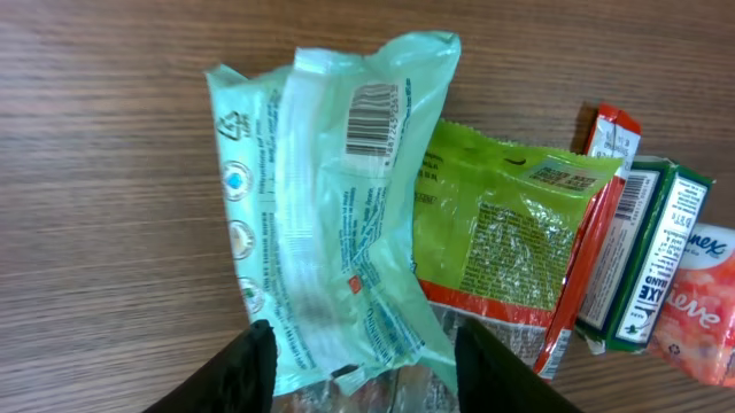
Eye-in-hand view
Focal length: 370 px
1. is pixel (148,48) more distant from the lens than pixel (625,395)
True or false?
False.
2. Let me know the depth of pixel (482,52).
16.4 centimetres.
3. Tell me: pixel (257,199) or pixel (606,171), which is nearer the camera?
Pixel (257,199).
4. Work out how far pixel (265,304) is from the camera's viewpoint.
12.3 centimetres.
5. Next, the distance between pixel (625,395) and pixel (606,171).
16.2 centimetres.
